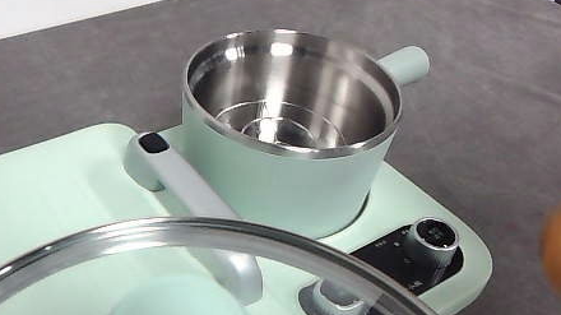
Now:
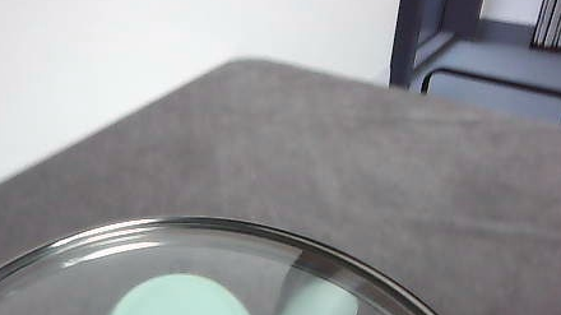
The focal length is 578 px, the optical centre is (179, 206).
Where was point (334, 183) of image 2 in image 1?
[450, 44]
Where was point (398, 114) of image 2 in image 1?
[526, 11]
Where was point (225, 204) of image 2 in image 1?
[361, 38]
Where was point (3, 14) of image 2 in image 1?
out of view
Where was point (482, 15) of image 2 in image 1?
out of view
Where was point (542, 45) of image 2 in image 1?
out of view
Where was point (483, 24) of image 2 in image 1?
out of view
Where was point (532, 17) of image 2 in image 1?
out of view
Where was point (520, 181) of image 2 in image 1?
out of view
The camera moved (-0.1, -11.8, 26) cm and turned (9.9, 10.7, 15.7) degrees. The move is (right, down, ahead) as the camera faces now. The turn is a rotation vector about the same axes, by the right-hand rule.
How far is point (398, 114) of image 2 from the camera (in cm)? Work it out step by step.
Match in image 1: (526, 11)
Lens distortion: small
Corrected for the turn = (526, 11) rotated by (-9.9, -10.7, -15.7) degrees = (338, 66)
Parallax in x = 338 - 398 = -60 px
Pixels from centre = 338 - 179 = 159 px
Depth = (focal length * move right - pixels from centre * move ahead) / parallax = (578 * (-0.1) - 159 * 26) / (-60) = (-57.8 - 4134) / (-60) = -4191.8 / (-60) = 69.9 cm
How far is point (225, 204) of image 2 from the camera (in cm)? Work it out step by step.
Match in image 1: (361, 38)
Lens distortion: small
Corrected for the turn = (361, 38) rotated by (-9.9, -10.7, -15.7) degrees = (209, 120)
Parallax in y = 120 - 204 = -84 px
Pixels from centre = 120 - 206 = -86 px
Depth = (focal length * move down - pixels from centre * move ahead) / parallax = (578 * (-11.8) - (-86) * 26) / (-84) = (-6820.4 - (-2236)) / (-84) = -4584.4 / (-84) = 54.6 cm
